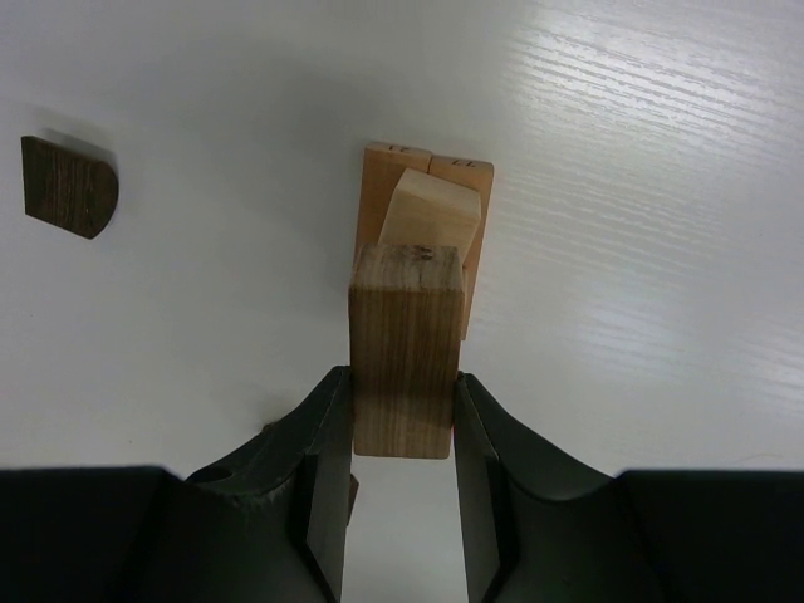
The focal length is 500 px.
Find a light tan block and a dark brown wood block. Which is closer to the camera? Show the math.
Light tan block: pixel (431, 210), depth ≈ 15.8 cm
Dark brown wood block: pixel (70, 187), depth ≈ 19.9 cm
Comparison: 15.8 < 19.9
Answer: light tan block
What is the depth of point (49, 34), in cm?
18.5
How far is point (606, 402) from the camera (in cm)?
23.9
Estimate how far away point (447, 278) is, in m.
0.123
